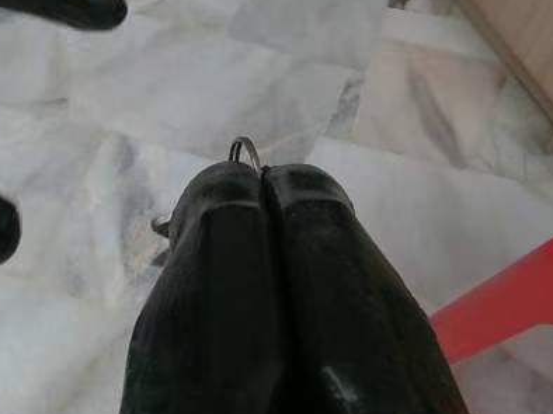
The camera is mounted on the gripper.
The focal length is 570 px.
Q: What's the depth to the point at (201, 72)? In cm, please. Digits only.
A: 113.5
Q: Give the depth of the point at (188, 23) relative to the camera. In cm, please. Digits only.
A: 120.4
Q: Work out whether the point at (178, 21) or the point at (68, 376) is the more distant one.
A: point at (178, 21)
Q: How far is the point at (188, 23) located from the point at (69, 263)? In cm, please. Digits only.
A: 59.5
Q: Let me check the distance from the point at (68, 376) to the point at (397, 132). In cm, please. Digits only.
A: 72.0
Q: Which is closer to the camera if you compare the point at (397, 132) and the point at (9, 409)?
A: point at (9, 409)
